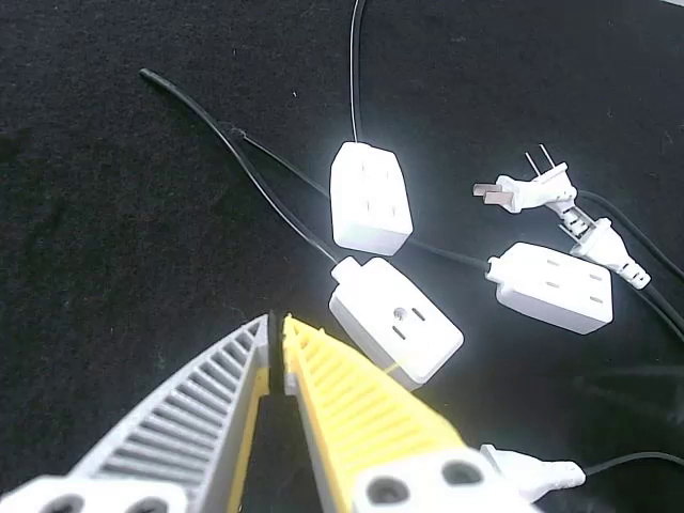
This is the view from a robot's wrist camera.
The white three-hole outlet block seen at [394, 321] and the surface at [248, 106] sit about 12.4 cm from each other.
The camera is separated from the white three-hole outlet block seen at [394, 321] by 18.3 cm.
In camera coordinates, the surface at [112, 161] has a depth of 19.8 cm.
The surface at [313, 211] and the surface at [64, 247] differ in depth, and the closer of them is the surface at [64, 247].
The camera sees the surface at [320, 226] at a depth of 21.2 cm.
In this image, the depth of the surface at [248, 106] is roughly 23.1 cm.
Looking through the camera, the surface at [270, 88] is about 24.0 cm away.
